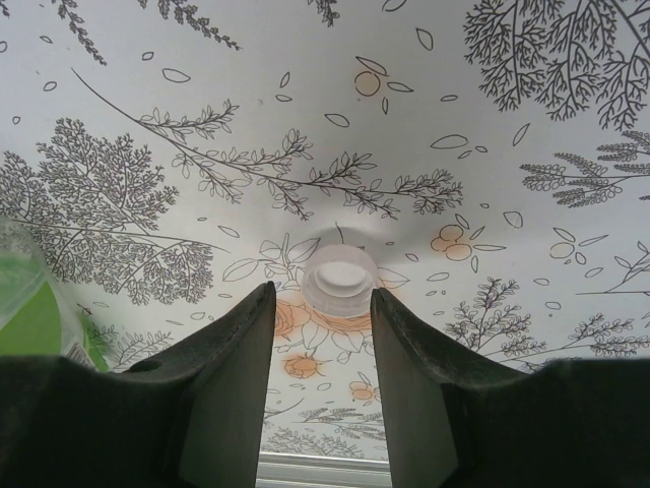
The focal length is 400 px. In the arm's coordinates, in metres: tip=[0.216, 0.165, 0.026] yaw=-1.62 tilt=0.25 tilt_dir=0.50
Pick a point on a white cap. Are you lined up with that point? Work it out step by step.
White cap: pixel (337, 282)
Going straight down, the gripper lands at: (327, 267)
Gap right in the image: about 0.004 m
Gap up in the image: about -0.009 m
Image right, in the arm's axes = (cos(yaw), sin(yaw)) = (cos(-1.62), sin(-1.62)) = (-0.049, -0.999)
Image up, in the arm's axes = (-sin(yaw), cos(yaw)) = (0.999, -0.049)
Move = gap right * image right + gap up * image up = 0.004 * (-0.049, -0.999) + (-0.009) * (0.999, -0.049) = (-0.009, -0.004) m
New position = tip + move = (0.216, 0.165) + (-0.009, -0.004) = (0.207, 0.161) m
Length of the move = sqrt((-0.009)^2 + (-0.004)^2) = 0.010 m
Lined up (within 0.02 m)? 0.010 < 0.02, so yes
